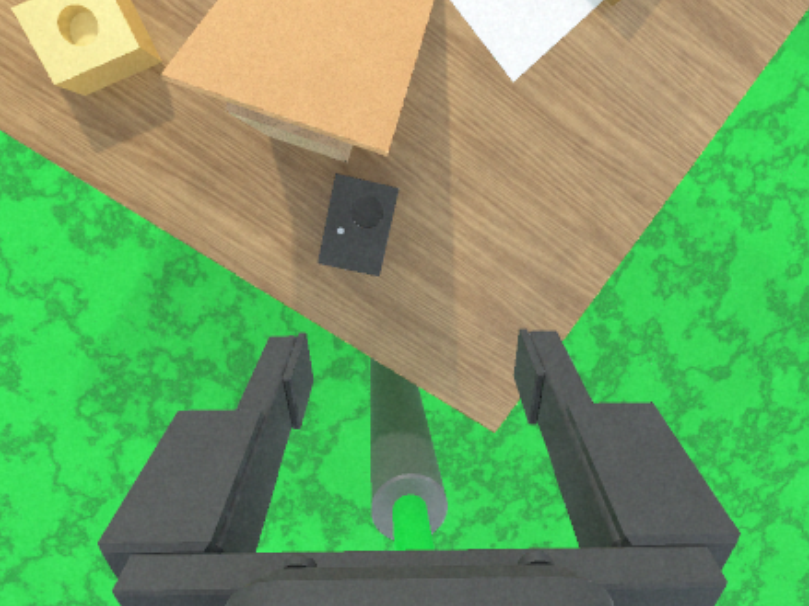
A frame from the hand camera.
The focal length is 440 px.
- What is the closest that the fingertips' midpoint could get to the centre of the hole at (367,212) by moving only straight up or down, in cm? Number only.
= 3
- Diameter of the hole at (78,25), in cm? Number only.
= 3
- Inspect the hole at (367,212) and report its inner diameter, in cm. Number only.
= 3
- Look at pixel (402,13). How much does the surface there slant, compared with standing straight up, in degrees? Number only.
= 51
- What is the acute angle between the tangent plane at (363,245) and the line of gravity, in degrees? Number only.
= 90
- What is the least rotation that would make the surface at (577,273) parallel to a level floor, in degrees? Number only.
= 0
